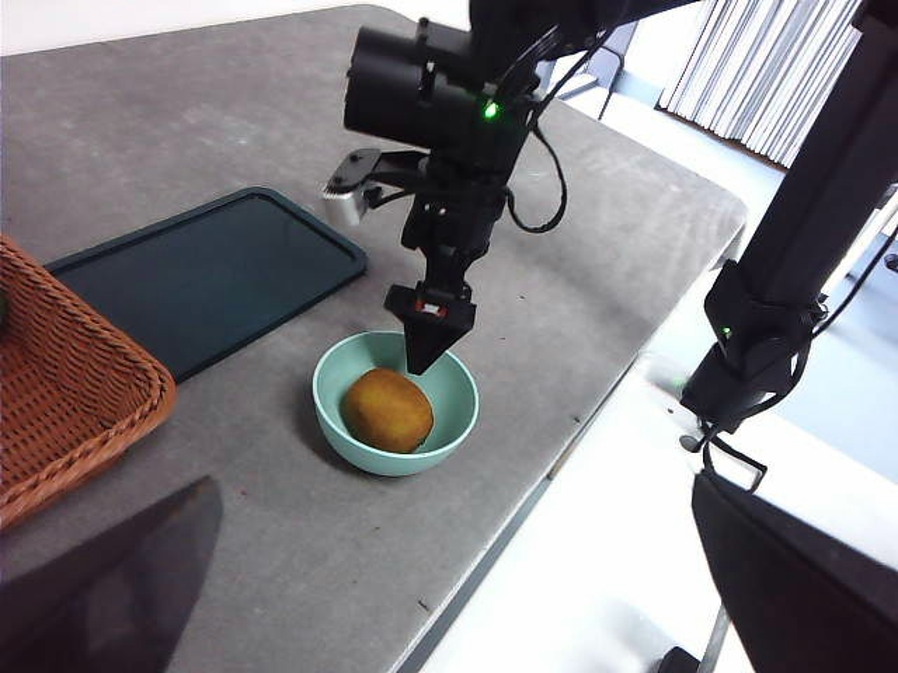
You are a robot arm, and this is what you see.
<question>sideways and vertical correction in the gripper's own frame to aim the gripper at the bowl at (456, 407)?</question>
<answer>Shift 0.3 cm left and 14.9 cm down.</answer>
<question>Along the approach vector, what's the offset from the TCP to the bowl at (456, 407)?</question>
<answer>I'd say 33.1 cm.</answer>
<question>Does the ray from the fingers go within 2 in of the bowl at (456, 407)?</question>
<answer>no</answer>
